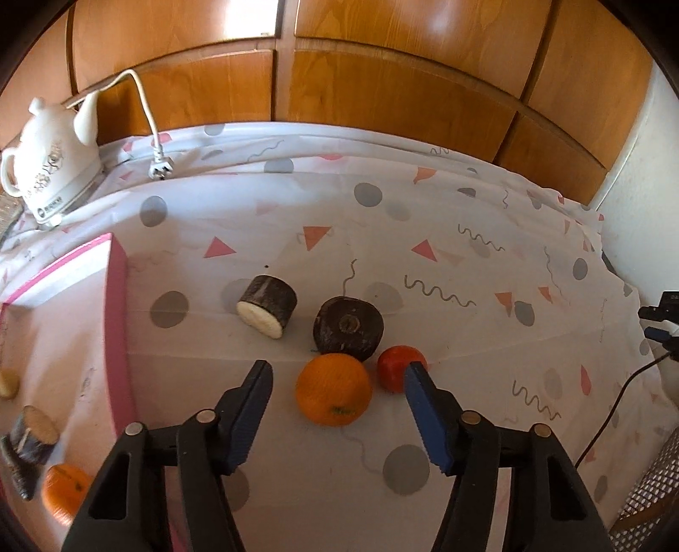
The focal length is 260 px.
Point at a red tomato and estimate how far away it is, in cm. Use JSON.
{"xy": [392, 363], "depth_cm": 14.3}
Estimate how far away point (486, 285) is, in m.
0.22
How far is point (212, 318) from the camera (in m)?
0.16
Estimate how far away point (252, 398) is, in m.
0.08
